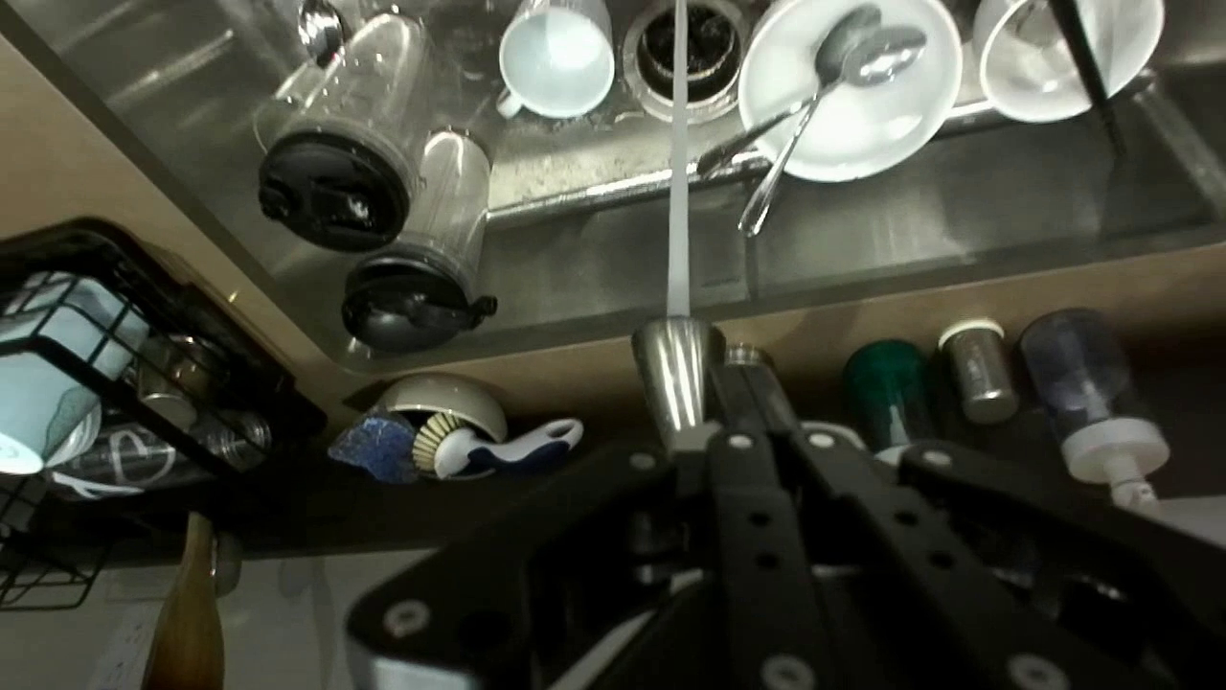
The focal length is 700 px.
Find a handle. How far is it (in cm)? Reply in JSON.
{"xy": [755, 212], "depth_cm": 62.3}
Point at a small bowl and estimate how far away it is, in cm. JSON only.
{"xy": [874, 123], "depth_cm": 57.6}
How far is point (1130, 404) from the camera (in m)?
0.49
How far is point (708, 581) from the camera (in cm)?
9.5
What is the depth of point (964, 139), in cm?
61.1
